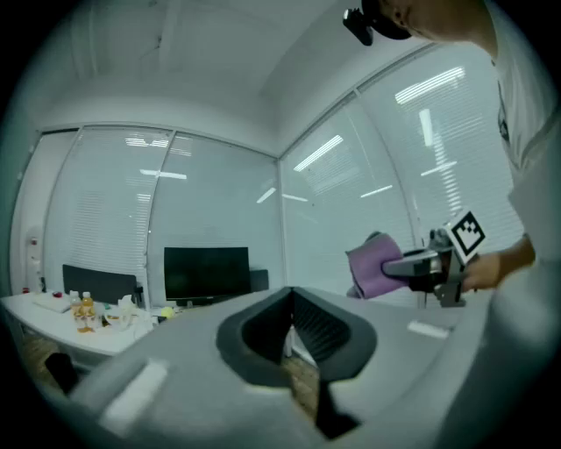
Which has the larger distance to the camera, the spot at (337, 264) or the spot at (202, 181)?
the spot at (202, 181)
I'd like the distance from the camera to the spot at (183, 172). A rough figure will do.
around 103 cm
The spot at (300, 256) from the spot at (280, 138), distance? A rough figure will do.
around 163 cm
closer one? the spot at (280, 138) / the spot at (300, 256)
the spot at (300, 256)
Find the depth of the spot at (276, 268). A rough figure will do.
around 141 cm
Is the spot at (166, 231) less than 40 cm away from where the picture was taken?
no
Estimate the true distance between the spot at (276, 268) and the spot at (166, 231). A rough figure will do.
around 112 cm
